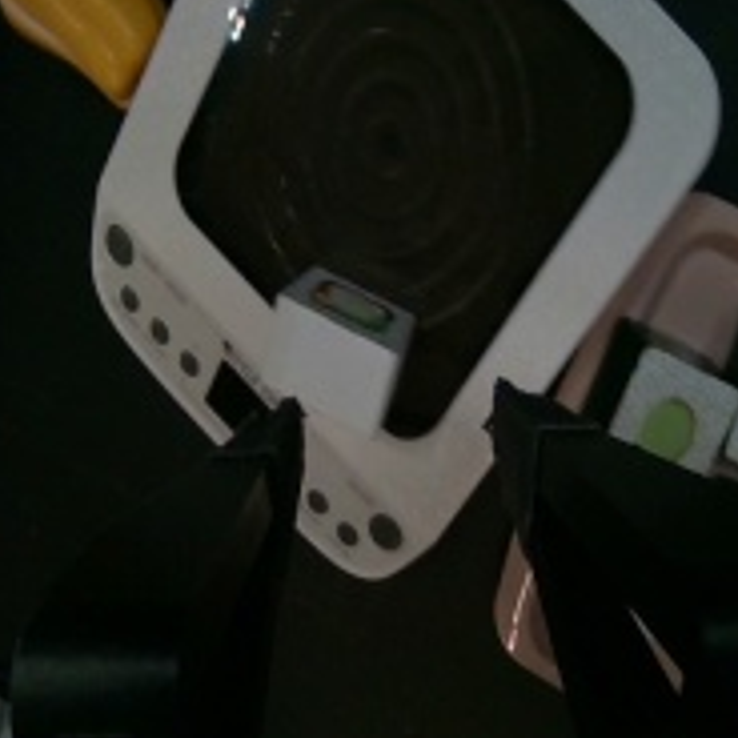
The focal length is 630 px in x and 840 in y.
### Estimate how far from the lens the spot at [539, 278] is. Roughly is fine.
217 mm

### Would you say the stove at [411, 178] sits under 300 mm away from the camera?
Yes

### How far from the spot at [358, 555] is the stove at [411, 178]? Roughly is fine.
119 mm

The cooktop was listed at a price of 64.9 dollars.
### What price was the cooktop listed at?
The cooktop was listed at 64.9 dollars.

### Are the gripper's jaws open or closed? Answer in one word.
Open

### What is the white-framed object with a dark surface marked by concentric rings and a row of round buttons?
An induction cooktop

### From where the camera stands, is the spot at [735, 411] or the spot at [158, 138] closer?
The spot at [735, 411]

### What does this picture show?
A dark gripper reaches toward a small white and grey block on a white-framed cooktop, with a pink tray to the right and a yellow object at the upper left.

